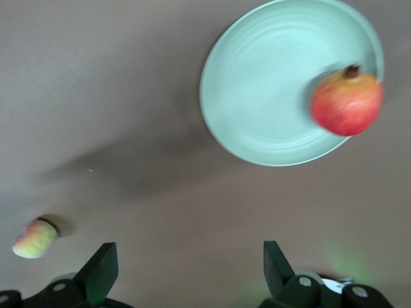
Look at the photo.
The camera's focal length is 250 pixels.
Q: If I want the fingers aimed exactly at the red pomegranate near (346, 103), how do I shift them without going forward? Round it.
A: Shift it 17 centimetres to the right and 10 centimetres up.
